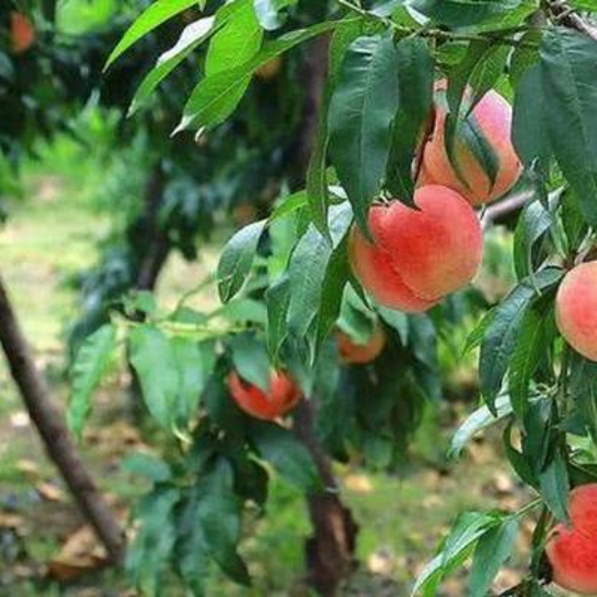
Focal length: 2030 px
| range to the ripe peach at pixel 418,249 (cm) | 118.4 |
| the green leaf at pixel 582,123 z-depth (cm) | 107.3 |
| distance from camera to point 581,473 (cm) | 138.6 |
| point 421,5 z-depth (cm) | 107.4 |
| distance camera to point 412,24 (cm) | 110.5 |
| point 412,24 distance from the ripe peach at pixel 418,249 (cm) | 14.5 |
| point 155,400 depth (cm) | 195.4 |
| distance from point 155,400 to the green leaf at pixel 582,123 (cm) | 96.6 |
